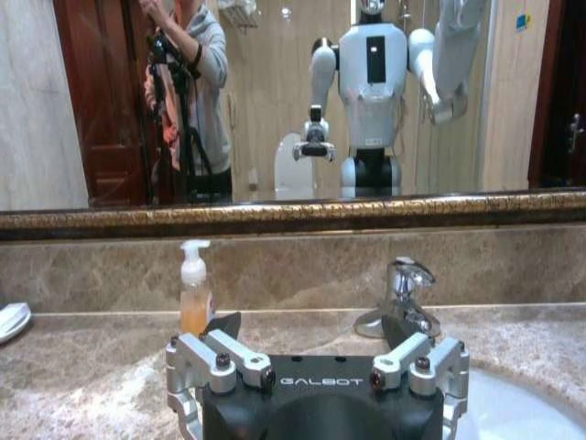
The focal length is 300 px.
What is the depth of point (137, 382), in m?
0.413
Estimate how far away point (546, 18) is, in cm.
134.6
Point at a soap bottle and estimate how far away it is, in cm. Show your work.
Pixel: (194, 285)
Endpoints: (182, 288), (208, 288)
Size in pixels = 208 − 182 = 26 px
Actual size ≈ 3.7 cm
Distance from the camera = focal length × actual size / size in pixels = 300 × 3.7 / 26 = 42.7 cm
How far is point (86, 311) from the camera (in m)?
0.561
